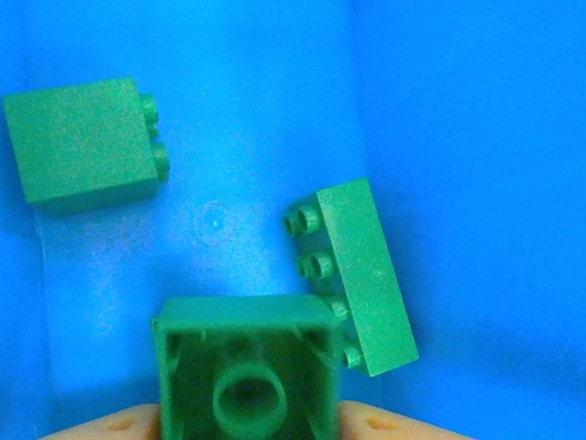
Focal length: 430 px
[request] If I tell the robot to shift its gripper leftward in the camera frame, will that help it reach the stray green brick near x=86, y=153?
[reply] yes
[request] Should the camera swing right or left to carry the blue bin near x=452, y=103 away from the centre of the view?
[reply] left
